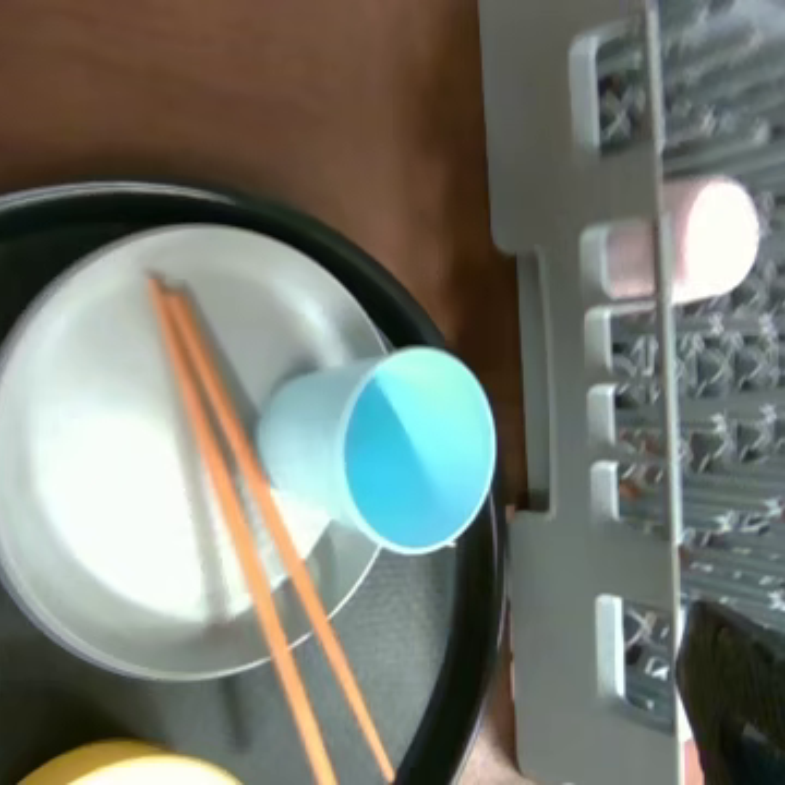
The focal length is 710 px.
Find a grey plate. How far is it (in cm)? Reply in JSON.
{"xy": [105, 535], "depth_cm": 28.8}
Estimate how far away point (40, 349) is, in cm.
27.0
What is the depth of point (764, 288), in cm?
54.0
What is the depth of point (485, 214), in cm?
41.2
